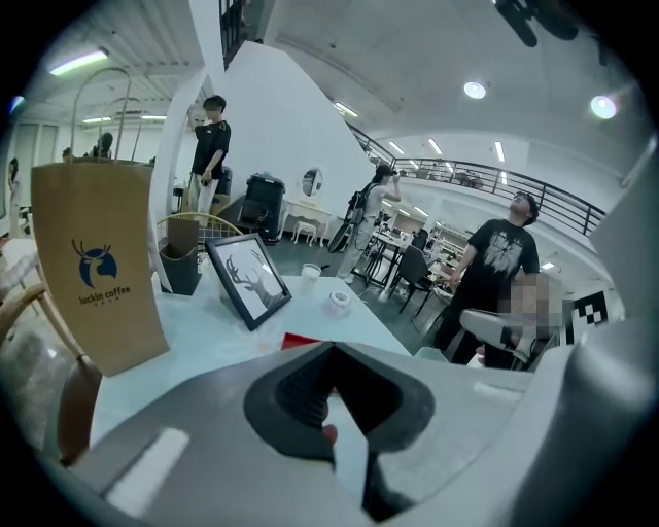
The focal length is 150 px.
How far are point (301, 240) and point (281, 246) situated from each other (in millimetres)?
673

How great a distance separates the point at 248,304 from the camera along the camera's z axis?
29.2 cm

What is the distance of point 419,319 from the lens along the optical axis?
1870 mm

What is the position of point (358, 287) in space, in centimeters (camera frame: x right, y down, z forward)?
(39.0, 31.6, 216.7)

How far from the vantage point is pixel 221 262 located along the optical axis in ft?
0.89

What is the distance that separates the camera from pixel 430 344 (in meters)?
1.45

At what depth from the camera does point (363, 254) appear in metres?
3.54

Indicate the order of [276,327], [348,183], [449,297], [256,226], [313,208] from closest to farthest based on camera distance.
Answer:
1. [276,327]
2. [449,297]
3. [256,226]
4. [313,208]
5. [348,183]

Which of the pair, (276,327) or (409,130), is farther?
(409,130)

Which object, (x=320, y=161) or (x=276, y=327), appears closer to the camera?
(x=276, y=327)

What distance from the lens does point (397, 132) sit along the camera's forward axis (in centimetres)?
376.8

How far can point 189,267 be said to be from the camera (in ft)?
0.90

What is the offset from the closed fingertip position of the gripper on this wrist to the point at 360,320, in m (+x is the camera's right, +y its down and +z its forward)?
(0.076, 0.104, 0.315)

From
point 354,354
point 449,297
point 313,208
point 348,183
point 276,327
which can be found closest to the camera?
point 354,354

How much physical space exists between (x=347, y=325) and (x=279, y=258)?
1.89 metres

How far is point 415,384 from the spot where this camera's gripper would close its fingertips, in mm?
64

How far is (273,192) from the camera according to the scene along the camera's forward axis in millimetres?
2022

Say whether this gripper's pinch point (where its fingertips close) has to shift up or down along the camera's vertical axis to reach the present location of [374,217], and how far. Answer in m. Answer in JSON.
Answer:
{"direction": "up", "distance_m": 0.614}

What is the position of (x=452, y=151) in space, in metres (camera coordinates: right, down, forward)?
(3.516, -3.305, 3.224)

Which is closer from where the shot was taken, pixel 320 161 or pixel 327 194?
pixel 320 161

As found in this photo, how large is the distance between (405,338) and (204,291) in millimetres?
1707

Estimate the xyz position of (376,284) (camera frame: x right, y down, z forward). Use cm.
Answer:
(73.5, 31.4, 247.2)

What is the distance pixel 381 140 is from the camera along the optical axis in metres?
4.37

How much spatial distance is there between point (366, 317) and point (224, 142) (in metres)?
1.97

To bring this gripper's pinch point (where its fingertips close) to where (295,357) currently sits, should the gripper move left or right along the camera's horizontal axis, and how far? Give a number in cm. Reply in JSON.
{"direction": "left", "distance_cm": 2.9}

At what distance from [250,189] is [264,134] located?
113.9cm

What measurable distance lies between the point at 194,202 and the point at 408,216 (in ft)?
17.68
